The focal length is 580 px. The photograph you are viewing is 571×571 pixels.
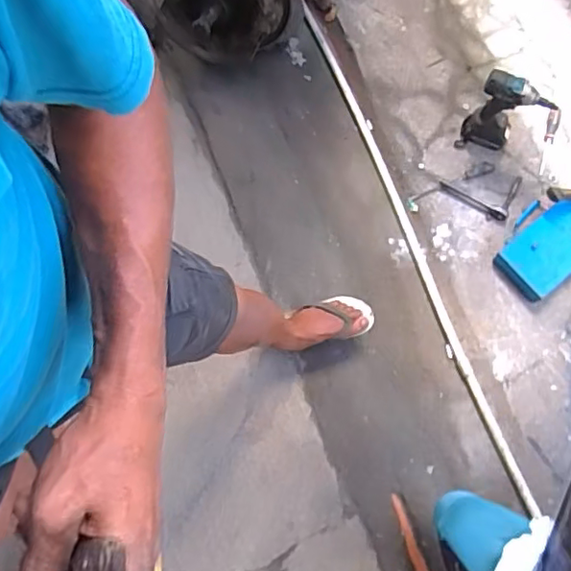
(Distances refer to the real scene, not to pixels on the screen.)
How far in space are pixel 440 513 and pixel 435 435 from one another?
21.9 centimetres

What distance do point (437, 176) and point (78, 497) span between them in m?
1.31

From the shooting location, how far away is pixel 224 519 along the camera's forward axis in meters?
1.28

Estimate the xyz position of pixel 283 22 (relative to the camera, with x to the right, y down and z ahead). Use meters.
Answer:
(0.001, -0.670, 1.403)

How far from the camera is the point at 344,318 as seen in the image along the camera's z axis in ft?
4.16

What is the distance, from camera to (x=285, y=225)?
1.45 metres

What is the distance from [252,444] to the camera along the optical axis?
1.32m

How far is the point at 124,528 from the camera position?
323 mm

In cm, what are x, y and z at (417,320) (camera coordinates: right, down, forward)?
(32.5, 7.5, 138.4)

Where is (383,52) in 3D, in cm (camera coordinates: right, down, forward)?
(28.0, -65.8, 154.4)

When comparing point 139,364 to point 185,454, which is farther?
point 185,454

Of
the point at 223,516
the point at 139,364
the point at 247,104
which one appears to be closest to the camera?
the point at 139,364

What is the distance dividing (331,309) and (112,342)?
3.118ft

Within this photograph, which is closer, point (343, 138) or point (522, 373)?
point (522, 373)

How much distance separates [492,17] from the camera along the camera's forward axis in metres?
1.55

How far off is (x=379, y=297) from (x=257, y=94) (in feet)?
2.03

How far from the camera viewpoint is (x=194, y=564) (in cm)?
125.0

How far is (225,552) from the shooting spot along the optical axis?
1.26 m

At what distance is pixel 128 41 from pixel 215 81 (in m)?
1.32

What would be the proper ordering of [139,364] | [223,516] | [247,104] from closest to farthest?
[139,364] → [223,516] → [247,104]

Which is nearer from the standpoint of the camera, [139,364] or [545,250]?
[139,364]

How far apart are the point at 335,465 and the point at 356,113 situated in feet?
2.89

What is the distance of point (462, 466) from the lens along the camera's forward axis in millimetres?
1280
